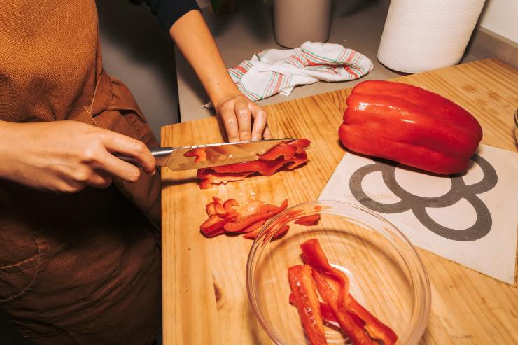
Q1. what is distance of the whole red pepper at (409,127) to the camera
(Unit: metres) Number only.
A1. 0.551

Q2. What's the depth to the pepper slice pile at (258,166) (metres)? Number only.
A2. 0.568

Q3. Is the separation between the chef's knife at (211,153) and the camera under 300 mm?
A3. no

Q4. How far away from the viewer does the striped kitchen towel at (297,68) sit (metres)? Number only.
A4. 0.760

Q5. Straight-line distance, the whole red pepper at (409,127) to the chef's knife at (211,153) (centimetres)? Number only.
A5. 25.0

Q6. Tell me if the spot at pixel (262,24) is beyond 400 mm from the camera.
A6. yes

